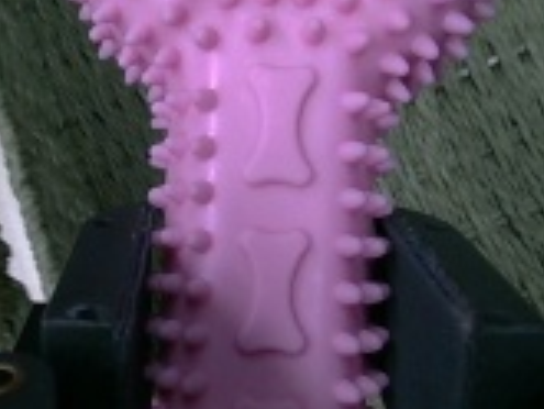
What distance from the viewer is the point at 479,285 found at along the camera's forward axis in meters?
0.077

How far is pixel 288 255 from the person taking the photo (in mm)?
78

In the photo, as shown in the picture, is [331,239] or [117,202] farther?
[117,202]

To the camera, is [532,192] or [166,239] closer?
[166,239]

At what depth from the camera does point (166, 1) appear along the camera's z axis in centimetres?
8.1

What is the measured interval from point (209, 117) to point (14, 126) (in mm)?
136

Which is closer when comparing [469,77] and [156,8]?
[156,8]

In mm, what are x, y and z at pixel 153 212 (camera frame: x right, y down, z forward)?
(-16, 1, 92)

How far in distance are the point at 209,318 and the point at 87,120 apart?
20.4cm

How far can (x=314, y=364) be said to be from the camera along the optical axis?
7.6 centimetres

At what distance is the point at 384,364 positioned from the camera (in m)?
0.089

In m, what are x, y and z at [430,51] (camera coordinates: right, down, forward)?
(0.018, -0.017, 0.084)

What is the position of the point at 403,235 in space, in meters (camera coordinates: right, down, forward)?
(0.016, 0.004, 0.089)

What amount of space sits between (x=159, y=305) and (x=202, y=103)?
2.4 centimetres

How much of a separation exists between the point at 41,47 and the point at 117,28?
20.5cm

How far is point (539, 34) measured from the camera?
254 millimetres

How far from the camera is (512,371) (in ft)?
0.234

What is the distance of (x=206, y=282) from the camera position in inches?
3.09

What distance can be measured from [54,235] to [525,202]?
150mm

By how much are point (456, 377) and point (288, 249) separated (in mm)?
21

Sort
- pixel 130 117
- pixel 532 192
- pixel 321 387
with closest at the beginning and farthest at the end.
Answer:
pixel 321 387 < pixel 532 192 < pixel 130 117

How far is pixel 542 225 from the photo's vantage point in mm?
241

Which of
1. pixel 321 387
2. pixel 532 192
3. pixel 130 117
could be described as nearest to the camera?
pixel 321 387
